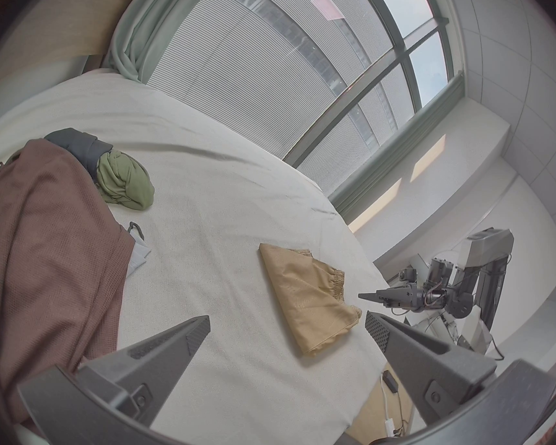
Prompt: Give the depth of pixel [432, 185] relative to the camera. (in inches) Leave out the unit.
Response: 61

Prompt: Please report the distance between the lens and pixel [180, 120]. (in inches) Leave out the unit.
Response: 24

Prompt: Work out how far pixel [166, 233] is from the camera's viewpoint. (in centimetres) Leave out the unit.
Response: 26

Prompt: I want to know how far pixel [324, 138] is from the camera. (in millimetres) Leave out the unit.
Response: 1431

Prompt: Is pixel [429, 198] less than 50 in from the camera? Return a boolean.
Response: false

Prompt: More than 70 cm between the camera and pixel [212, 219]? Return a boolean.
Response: false

